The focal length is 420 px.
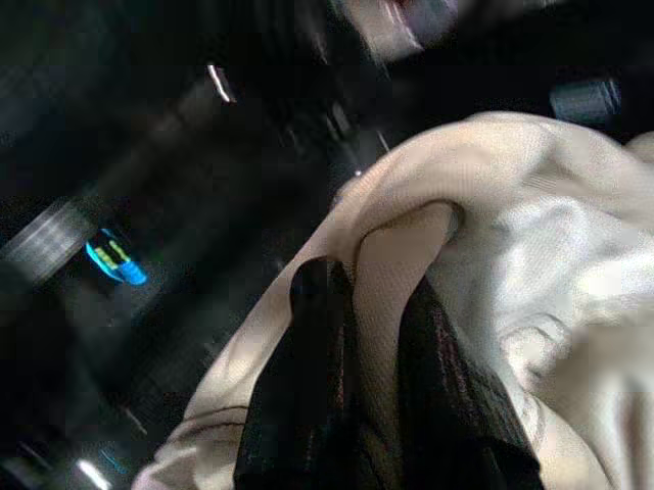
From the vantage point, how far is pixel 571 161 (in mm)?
111

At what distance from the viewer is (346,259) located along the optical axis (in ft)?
0.30

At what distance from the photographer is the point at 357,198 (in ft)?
0.32

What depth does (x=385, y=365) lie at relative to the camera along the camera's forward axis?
2.76 inches

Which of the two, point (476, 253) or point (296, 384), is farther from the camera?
point (476, 253)

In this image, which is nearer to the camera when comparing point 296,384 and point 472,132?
point 296,384

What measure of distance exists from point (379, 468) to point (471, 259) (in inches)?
1.90

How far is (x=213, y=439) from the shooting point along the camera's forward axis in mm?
105

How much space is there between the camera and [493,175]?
93mm

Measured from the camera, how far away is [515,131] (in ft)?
0.32

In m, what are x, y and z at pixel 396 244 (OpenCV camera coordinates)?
(0.013, 0.000, 0.083)

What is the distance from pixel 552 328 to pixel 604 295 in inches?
0.75

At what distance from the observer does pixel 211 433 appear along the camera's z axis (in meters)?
0.11

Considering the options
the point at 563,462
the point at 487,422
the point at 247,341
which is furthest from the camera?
the point at 247,341

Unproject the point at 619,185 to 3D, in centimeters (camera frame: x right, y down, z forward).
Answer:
(8.3, -1.7, 11.8)

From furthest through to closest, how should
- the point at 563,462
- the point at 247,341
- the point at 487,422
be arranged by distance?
the point at 247,341
the point at 563,462
the point at 487,422

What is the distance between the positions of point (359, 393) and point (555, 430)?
53mm

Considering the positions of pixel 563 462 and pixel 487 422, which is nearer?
pixel 487 422

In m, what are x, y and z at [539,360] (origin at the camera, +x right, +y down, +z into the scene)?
(0.058, 0.033, 0.116)

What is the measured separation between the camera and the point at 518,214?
0.09m

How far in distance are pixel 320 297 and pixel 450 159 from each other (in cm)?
4.5

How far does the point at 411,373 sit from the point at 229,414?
0.06 metres

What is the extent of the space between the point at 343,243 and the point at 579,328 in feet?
0.25
